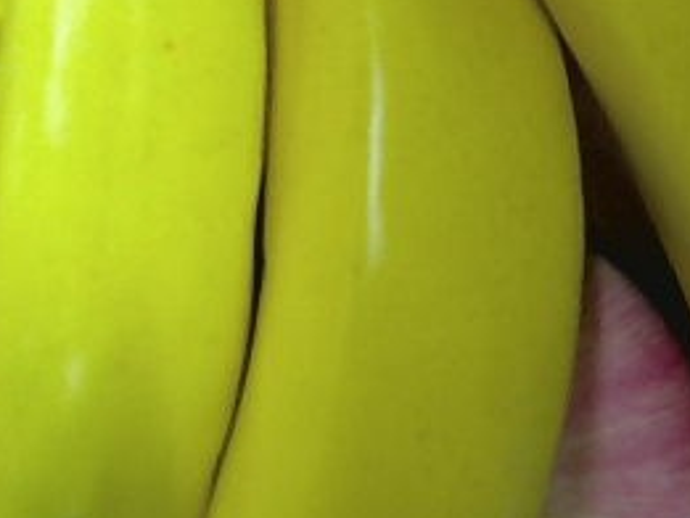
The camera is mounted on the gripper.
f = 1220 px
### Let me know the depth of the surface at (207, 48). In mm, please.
About 153 mm.

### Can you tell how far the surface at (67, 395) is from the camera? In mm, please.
Depth: 149 mm.

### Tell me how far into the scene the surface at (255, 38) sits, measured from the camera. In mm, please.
That's 157 mm.

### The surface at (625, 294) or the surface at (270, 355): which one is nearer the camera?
The surface at (270, 355), by the look of it.

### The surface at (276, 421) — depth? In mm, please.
About 150 mm from the camera.

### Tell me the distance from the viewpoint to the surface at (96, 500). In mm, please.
It's roughly 153 mm from the lens.

